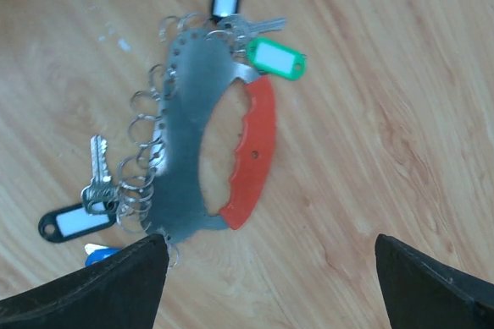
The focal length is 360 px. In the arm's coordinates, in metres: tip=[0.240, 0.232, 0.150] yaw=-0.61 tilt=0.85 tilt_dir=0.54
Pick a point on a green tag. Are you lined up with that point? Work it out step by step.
Green tag: at (276, 59)
Spot straight below the gripper: (194, 205)
Gap right in the picture ≈ 0.063 m
Gap up in the picture ≈ 0.107 m
Picture right, in the arm's axes = (cos(yaw), sin(yaw)) = (cos(-0.61), sin(-0.61)) = (0.820, -0.573)
Picture up, in the arm's axes = (-sin(yaw), cos(yaw)) = (0.573, 0.820)
Move = gap right × picture right + gap up × picture up = 0.063 × (0.820, -0.573) + 0.107 × (0.573, 0.820) = (0.113, 0.052) m
Target = tip + move = (0.240, 0.232) + (0.113, 0.052) = (0.353, 0.284) m
Distance to move = √(0.113² + 0.052²) = 0.124 m
Lined up (within 0.02 m)? 0.124 ≥ 0.02, so no
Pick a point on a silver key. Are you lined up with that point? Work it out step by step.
Silver key: at (99, 192)
Spot straight below the gripper: (194, 205)
Gap right in the picture ≈ -0.062 m
Gap up in the picture ≈ 0.012 m
Picture right, in the arm's axes = (cos(yaw), sin(yaw)) = (cos(-0.61), sin(-0.61)) = (0.820, -0.573)
Picture up, in the arm's axes = (-sin(yaw), cos(yaw)) = (0.573, 0.820)
Move = gap right × picture right + gap up × picture up = -0.062 × (0.820, -0.573) + 0.012 × (0.573, 0.820) = (-0.044, 0.045) m
Target = tip + move = (0.240, 0.232) + (-0.044, 0.045) = (0.196, 0.277) m
Distance to move = √((-0.044)² + 0.045²) = 0.063 m
Lined up (within 0.02 m)? 0.063 ≥ 0.02, so no
